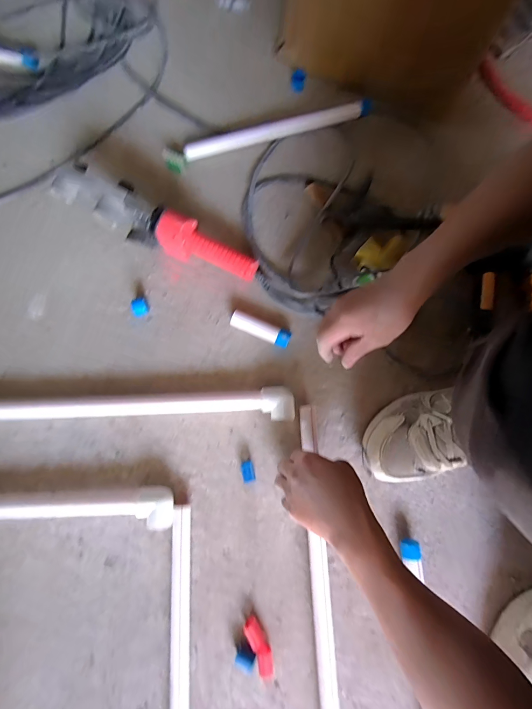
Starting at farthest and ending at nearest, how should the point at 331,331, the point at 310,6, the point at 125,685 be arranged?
the point at 310,6, the point at 125,685, the point at 331,331

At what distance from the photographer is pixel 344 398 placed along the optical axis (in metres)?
0.53

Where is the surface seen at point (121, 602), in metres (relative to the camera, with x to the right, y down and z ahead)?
(-0.203, 0.348, 0.454)

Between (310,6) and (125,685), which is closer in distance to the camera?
(125,685)

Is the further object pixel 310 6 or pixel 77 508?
pixel 310 6

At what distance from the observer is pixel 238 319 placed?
0.53m

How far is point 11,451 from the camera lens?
0.50 metres

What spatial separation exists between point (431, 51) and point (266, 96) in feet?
1.38

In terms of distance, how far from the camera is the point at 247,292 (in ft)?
1.85

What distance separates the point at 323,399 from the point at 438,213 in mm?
383

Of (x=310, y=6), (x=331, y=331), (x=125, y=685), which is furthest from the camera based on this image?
(x=310, y=6)

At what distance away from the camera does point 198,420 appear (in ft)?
1.67

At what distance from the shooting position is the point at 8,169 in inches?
23.20

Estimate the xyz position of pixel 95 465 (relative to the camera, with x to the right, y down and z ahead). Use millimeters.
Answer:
(-264, 171, 500)

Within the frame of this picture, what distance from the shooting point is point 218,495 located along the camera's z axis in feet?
1.62

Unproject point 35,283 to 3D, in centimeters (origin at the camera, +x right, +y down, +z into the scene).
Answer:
(-40.0, -12.4, 56.2)

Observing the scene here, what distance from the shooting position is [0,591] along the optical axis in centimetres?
45.5

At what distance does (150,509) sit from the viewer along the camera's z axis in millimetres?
458

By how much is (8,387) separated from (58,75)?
2.009 ft

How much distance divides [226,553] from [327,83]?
2.807ft

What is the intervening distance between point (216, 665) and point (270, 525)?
0.625 feet

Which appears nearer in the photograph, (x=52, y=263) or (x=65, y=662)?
(x=65, y=662)

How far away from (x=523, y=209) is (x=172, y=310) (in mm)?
477
